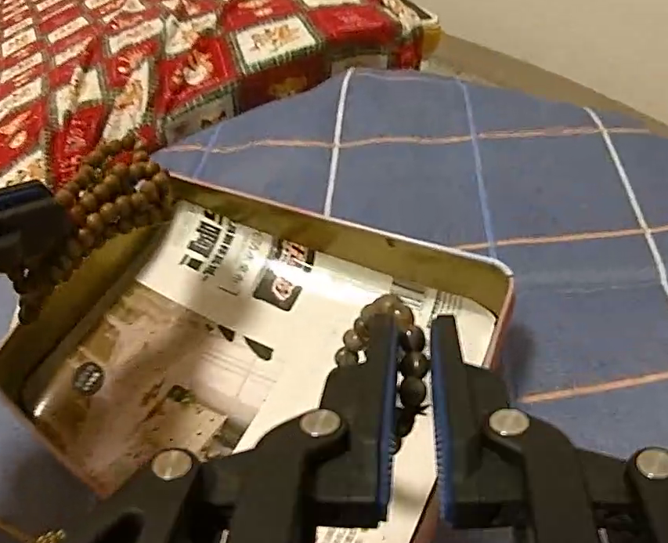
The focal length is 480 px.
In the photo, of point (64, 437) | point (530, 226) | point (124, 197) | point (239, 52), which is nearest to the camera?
point (124, 197)

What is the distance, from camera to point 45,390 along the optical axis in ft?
0.691

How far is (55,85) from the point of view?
456mm

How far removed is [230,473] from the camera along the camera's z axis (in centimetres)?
7.8

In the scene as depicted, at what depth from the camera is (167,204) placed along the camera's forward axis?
0.193 metres

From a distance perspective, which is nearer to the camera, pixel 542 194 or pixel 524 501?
pixel 524 501

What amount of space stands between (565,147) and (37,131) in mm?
467

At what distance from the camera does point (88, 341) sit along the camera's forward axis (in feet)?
0.754

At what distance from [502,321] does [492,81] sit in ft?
4.976

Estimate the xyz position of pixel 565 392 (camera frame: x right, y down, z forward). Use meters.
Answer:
(0.098, 0.055, 0.187)

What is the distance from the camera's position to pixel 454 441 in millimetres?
80

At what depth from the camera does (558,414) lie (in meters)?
0.182

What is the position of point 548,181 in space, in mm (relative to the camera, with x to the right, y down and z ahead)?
(128, -53, 264)

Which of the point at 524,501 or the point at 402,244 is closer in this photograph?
the point at 524,501

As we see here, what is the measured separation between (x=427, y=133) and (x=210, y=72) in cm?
24.7

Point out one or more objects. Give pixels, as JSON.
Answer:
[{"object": "grey bead bracelet", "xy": [406, 364]}]

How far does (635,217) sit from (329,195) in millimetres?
184

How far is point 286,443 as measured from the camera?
7.8cm
